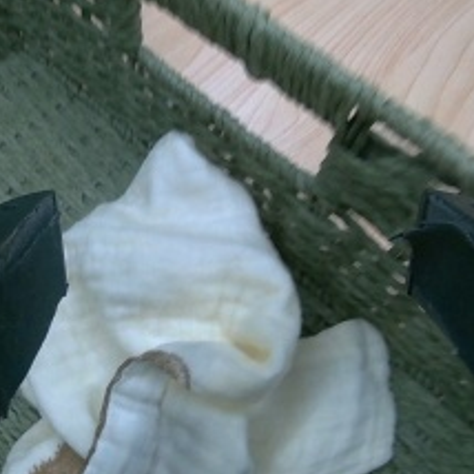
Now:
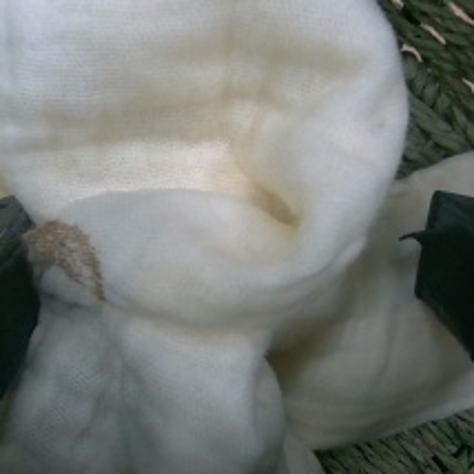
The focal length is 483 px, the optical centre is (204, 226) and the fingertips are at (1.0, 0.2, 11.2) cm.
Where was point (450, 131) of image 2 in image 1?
[331, 315]
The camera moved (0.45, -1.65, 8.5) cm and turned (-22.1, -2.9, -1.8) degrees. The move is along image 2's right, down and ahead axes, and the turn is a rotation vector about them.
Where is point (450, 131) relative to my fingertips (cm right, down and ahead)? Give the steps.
In image 1: (331, 315)
Lens distortion: small
Corrected for the turn = (331, 315) rotated by (22.1, 2.9, 1.8) degrees = (358, 131)
Parallax in x = 358 − 450 = -92 px
Pixels from centre = 358 − 204 = 154 px
Depth = (focal length × move right − pixels from centre × move ahead) / parallax = (483 × 0.45 − 154 × 8.5) / (-92) = (217.35 − 1309) / (-92) = -1091.65 / (-92) = 11.9 cm
Right of the camera = (x − centre x) × depth / focal length = (450 − 204) × 11.9 / 483 = 6.1 cm
Down from the camera = (y − centre y) × depth / focal length = (131 − 226) × 11.9 / 483 = -2.3 cm
From the fingertips = (right, down, depth) − fingertips = (6.1, -2.3, 11.9) − (1.0, 0.2, 11.2) = (5.1, -2.5, 0.7) cm
Between the fingers? no
